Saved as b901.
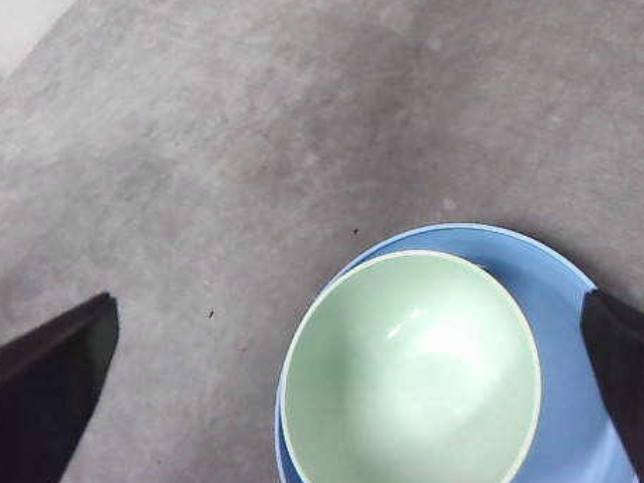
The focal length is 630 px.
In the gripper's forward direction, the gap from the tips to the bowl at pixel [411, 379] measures 19.4 centimeters.
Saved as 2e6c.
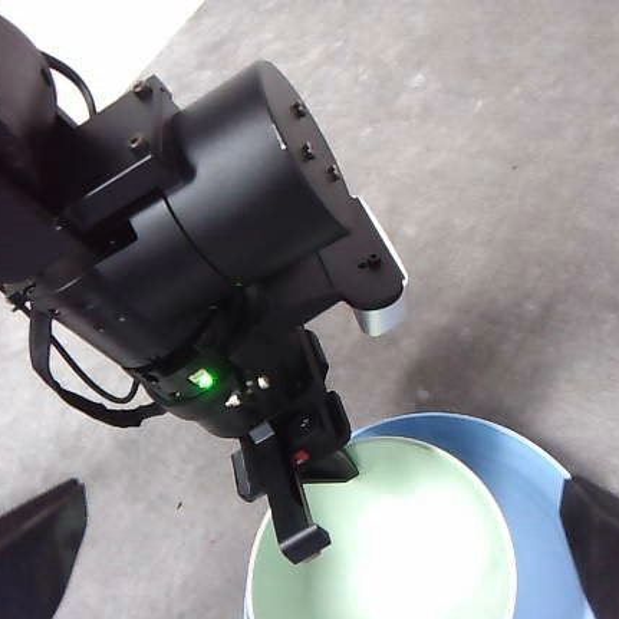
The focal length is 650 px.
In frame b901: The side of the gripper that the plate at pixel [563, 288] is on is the right.
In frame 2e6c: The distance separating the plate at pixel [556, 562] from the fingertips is 25.7 centimeters.
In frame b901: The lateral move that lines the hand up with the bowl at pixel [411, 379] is 3.6 centimeters to the right.
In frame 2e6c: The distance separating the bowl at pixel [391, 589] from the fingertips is 24.5 centimeters.
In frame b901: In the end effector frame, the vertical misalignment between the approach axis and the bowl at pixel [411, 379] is 18.2 centimeters down.
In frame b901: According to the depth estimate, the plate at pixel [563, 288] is 34.7 centimeters from the camera.
